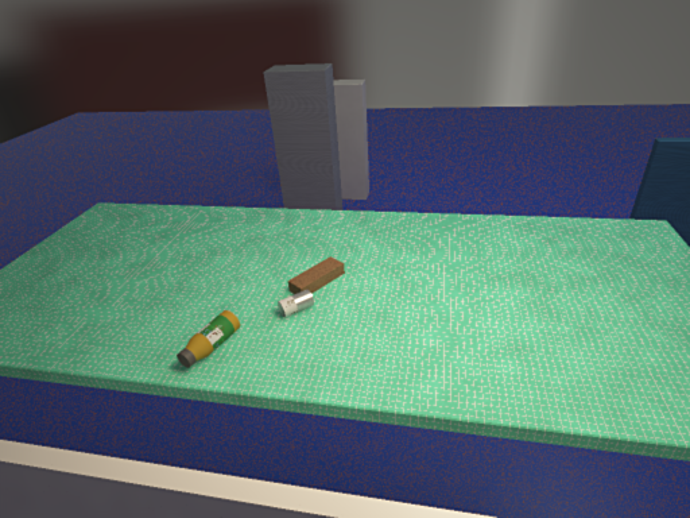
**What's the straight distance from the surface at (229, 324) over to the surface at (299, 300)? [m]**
0.13

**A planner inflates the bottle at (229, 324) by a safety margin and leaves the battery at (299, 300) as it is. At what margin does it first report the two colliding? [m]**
0.08

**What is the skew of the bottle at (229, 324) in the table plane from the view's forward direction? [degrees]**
33

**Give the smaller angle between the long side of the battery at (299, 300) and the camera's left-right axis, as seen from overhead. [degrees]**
32

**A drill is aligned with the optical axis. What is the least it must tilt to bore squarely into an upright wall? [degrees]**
33

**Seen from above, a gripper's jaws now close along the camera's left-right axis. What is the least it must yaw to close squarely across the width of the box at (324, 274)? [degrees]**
48

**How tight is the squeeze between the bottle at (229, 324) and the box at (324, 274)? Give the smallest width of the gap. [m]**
0.13

